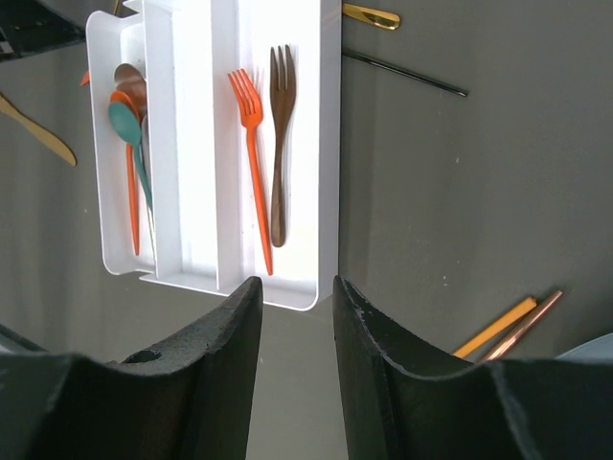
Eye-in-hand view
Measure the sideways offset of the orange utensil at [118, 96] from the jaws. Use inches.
Left by 7.4 in.
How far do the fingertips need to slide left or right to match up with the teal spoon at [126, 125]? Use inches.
Left by 7.0 in.
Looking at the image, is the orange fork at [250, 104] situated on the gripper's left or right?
Left.
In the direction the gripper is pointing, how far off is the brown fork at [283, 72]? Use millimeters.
218 mm.
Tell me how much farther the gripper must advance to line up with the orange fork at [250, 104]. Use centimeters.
21.3 cm.
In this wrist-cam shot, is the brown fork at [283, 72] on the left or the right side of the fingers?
Left.
